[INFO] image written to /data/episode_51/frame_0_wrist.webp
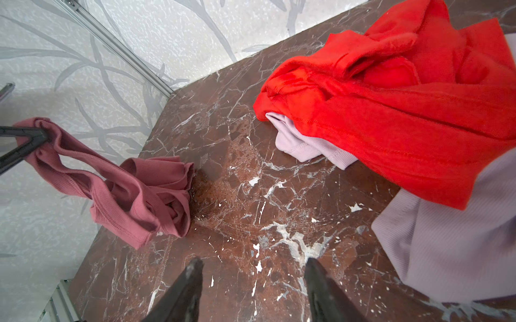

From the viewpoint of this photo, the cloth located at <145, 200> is 0.26 m away.
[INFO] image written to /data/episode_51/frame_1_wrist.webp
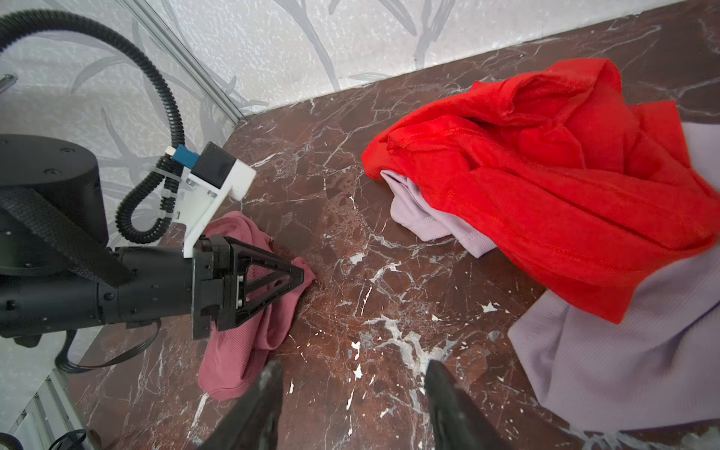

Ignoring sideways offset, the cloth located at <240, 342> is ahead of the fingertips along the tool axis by 0.14 m.
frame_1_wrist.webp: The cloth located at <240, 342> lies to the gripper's left.
